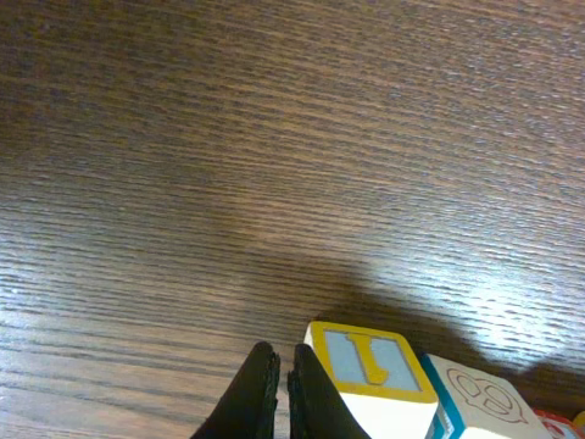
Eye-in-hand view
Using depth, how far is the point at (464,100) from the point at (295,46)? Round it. ~5 centimetres
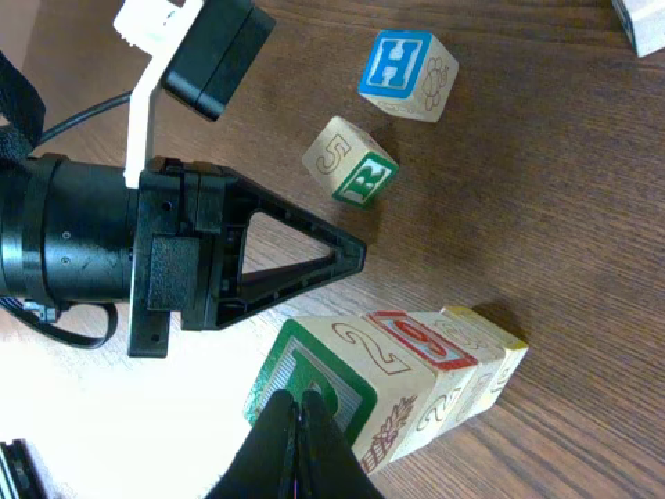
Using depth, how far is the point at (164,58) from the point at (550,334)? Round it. ~18 centimetres
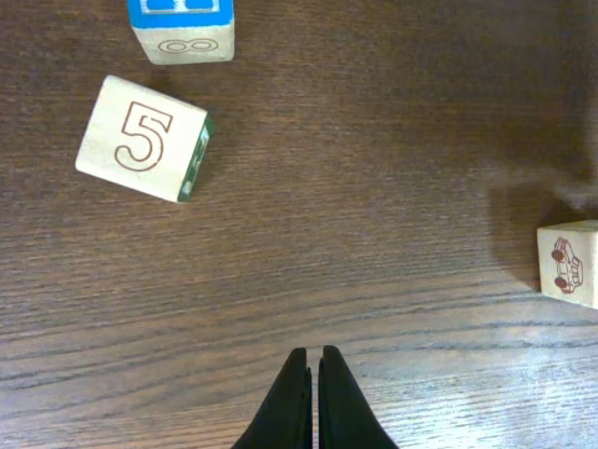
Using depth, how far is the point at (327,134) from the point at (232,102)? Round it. ~4 centimetres
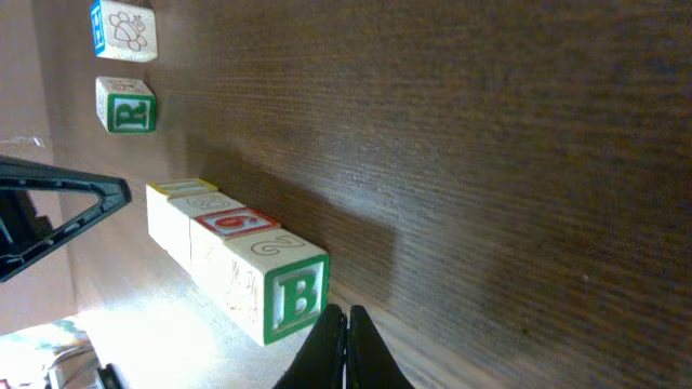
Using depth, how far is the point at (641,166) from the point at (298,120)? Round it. ~11 centimetres
